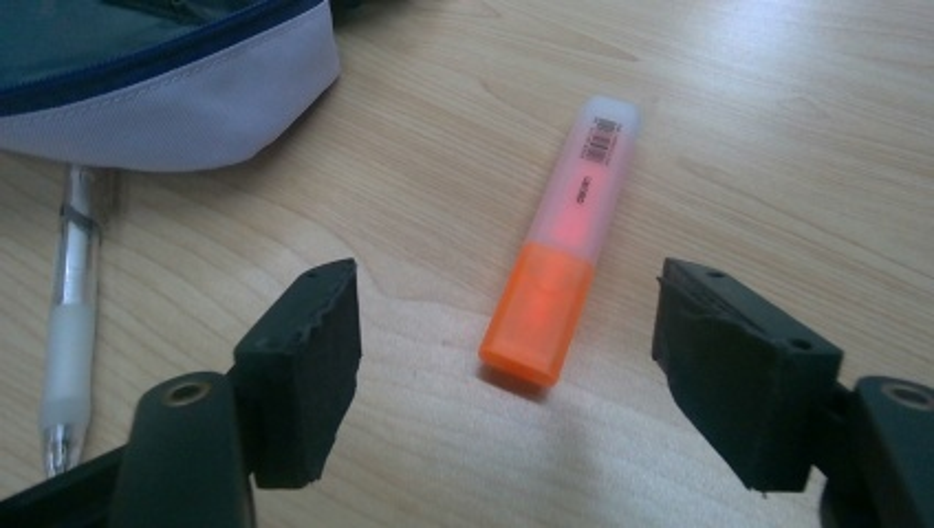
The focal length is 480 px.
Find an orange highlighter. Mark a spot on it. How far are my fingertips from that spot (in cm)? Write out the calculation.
Where the fingertips would meet: pixel (504, 291), depth ≈ 11.2 cm
Orange highlighter: pixel (562, 249), depth ≈ 15.1 cm
Ahead = object depth − fingertip depth = 15.1 − 11.2 = 3.9 cm
Right of the fingertips ≈ 2.2 cm
Down from the fingertips ≈ -1.1 cm
Distance = √(ahead² + right² + down²) = √(3.9² + 2.2² + (-1.1)²) = 4.6 cm
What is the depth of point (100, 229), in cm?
17.2
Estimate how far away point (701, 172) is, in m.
0.19
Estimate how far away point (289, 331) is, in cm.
7.1
